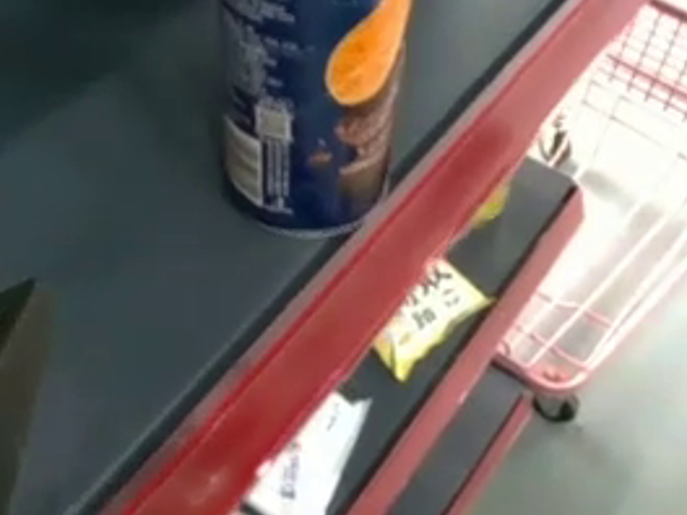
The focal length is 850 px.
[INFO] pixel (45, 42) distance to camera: 40.7 centimeters.
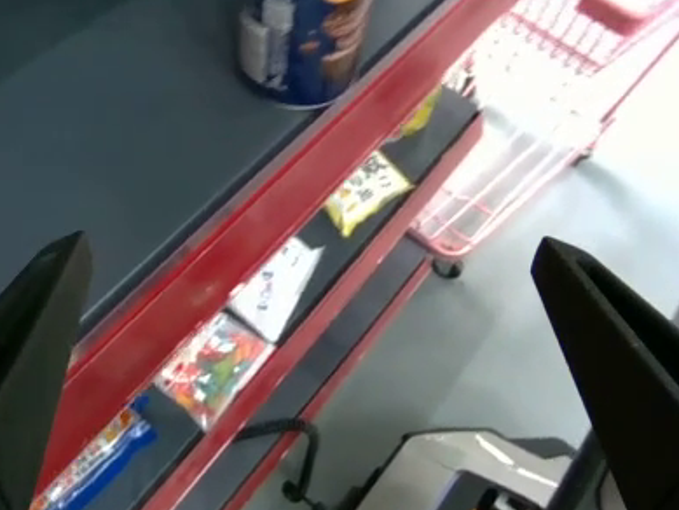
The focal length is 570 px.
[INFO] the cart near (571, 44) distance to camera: 82.6 centimeters.
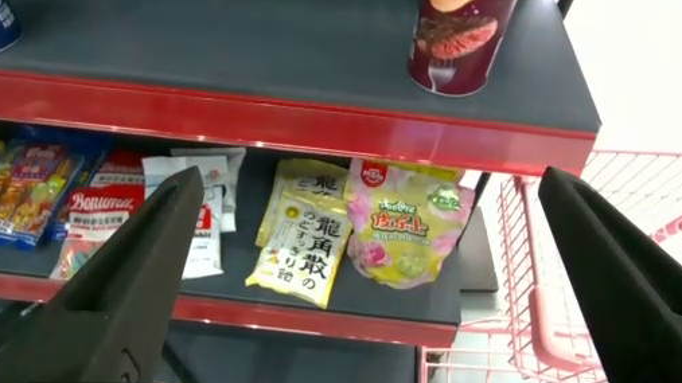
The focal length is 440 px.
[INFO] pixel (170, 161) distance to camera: 73.6 centimeters.
